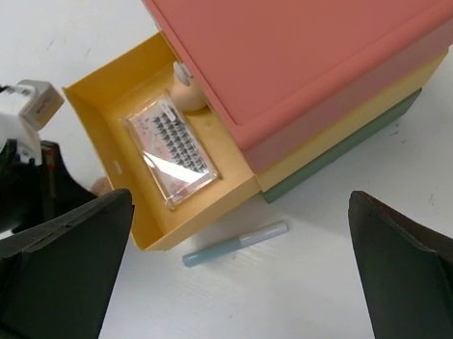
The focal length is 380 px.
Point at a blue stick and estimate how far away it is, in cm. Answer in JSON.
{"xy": [235, 243], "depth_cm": 42.9}
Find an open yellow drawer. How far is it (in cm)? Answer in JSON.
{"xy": [105, 110], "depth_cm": 41.4}
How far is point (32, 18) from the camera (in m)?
0.571
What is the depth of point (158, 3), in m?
0.278
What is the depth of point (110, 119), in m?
0.415
